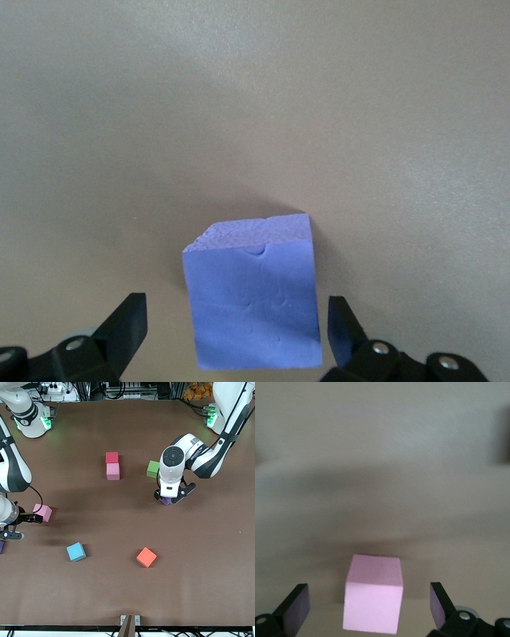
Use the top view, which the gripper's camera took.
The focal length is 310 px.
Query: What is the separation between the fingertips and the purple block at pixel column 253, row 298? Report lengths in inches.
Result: 1.3
